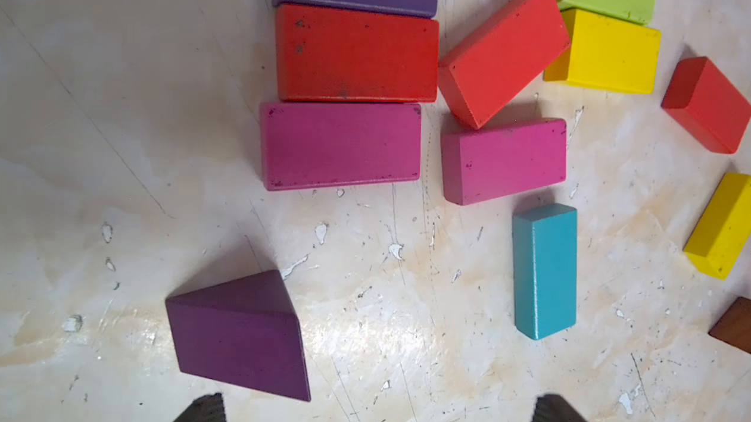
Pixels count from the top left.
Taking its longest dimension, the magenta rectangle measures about 6.1 centimetres.
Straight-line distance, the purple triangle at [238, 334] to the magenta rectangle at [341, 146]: 7.0 centimetres.
